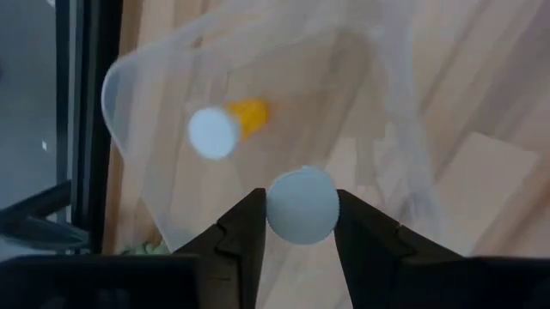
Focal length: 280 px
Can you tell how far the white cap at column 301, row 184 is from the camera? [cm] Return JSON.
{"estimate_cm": 9.3}
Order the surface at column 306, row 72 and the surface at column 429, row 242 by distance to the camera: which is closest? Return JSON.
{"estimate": "surface at column 429, row 242"}
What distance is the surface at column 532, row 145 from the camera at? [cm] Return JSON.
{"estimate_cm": 16.0}
